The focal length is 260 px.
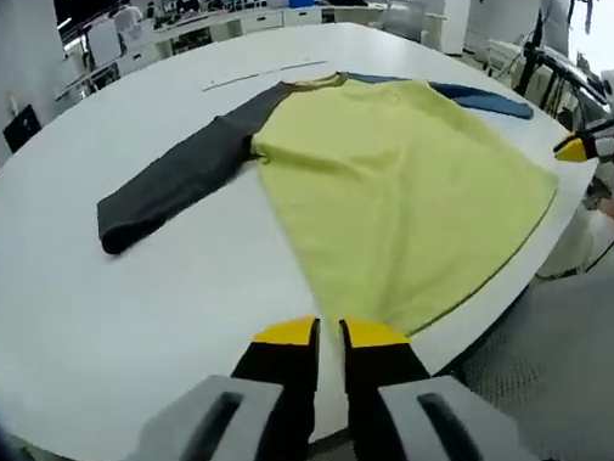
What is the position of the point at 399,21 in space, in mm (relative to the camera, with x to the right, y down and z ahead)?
(967, -2266, 1968)

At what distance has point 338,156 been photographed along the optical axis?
26.8 cm

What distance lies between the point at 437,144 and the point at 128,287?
1.255 feet

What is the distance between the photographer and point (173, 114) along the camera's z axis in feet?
1.27

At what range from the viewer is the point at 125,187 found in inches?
10.63

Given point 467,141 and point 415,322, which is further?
point 467,141

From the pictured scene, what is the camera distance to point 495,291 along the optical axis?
17.0 cm

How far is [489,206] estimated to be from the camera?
0.729 feet

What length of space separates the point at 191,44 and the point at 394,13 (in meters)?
3.31

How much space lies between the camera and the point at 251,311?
17.9 cm

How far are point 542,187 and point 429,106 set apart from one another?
217mm

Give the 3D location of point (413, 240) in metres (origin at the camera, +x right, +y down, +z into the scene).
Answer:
(0.091, 0.009, 0.206)

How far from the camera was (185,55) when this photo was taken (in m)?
0.72

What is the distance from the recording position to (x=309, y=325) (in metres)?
0.11

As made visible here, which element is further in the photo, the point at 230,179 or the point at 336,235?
the point at 230,179

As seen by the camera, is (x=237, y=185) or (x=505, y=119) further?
(x=505, y=119)

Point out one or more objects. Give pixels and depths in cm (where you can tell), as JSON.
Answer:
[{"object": "yellow shirt", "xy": [394, 186], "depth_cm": 24.4}, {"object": "round white bench", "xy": [108, 314]}]

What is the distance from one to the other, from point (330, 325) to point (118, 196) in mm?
291
